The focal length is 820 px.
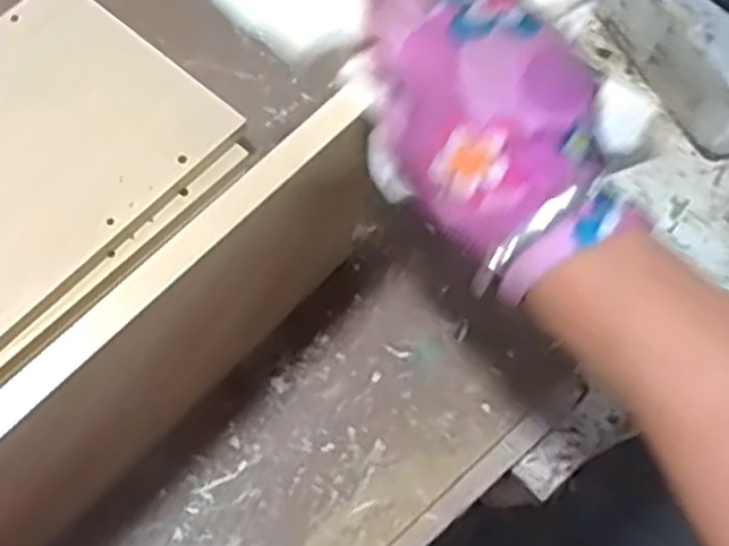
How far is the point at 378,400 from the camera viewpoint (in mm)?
524

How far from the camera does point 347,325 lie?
0.541 m

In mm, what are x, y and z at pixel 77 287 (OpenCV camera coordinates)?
(-175, 9, 478)

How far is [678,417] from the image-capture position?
12.12 inches

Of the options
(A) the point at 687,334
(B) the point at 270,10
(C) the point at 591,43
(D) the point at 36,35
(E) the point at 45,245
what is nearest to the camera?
(A) the point at 687,334

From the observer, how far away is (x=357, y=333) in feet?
1.768

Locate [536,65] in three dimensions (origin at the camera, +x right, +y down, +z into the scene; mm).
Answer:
(64, -81, 333)

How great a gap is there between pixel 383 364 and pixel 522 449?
9.3 cm

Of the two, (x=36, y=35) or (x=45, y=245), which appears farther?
(x=36, y=35)

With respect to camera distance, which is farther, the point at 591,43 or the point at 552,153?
the point at 591,43

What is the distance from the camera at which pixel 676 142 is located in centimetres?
65.7

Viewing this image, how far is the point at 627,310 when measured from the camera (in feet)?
1.048

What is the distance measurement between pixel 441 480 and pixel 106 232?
25.0cm

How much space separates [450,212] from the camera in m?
0.338

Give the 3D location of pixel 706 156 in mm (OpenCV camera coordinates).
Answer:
(239, -86, 650)

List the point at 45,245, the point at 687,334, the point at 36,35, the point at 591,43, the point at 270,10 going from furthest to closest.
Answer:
the point at 591,43 → the point at 36,35 → the point at 45,245 → the point at 270,10 → the point at 687,334

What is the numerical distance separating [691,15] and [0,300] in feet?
1.645

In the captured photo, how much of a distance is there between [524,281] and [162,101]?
1.016 ft

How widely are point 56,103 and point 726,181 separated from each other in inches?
18.64

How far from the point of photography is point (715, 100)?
0.614 metres

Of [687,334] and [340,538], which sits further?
[340,538]

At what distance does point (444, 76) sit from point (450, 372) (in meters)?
0.255

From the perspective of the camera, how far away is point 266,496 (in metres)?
0.491
